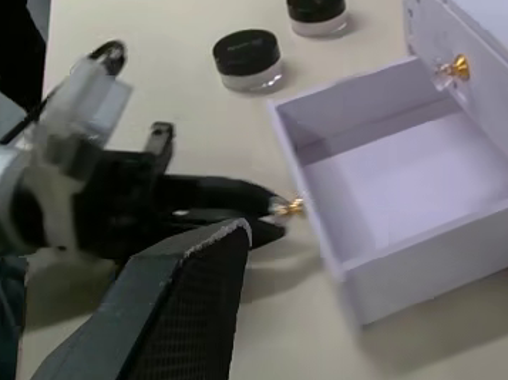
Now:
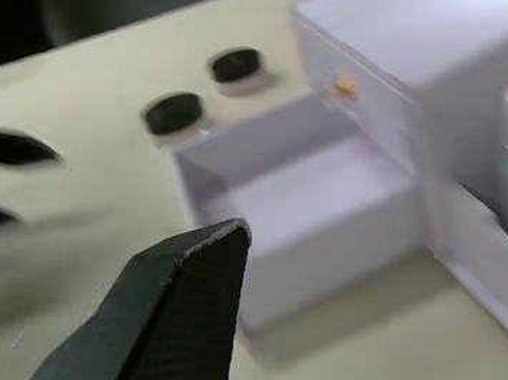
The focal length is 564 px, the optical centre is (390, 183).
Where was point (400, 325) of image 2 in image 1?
[490, 346]
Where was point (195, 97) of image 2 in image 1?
[272, 38]
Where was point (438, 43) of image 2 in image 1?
out of view
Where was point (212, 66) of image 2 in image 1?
[291, 1]
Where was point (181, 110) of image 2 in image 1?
[257, 51]
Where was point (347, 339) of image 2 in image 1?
[430, 353]
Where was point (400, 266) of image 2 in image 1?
[491, 275]
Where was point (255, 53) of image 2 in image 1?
out of view
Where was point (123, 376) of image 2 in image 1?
on the gripper
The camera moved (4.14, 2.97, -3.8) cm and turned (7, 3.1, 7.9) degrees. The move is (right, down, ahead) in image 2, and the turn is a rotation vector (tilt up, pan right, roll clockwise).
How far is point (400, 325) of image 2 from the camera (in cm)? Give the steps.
Match in image 1: (490, 346)
Lens distortion: small
Without the rotation = (490, 346) rotated by (-7, -3.1, -7.9) degrees = (489, 408)
Disparity in x = 489 − 400 = 89 px
Pixels from centre = 489 − 390 = 99 px
Depth = (focal length × move right − pixels from centre × move ahead) / disparity = (564 × 4.14 − 99 × (-3.8)) / 89 = (2334.96 − (-376.2)) / 89 = 2711.16 / 89 = 30.5 cm
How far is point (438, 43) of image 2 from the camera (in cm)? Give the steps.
Match in image 1: out of view, so can't triangulate
Depth ≈ 29.4 cm
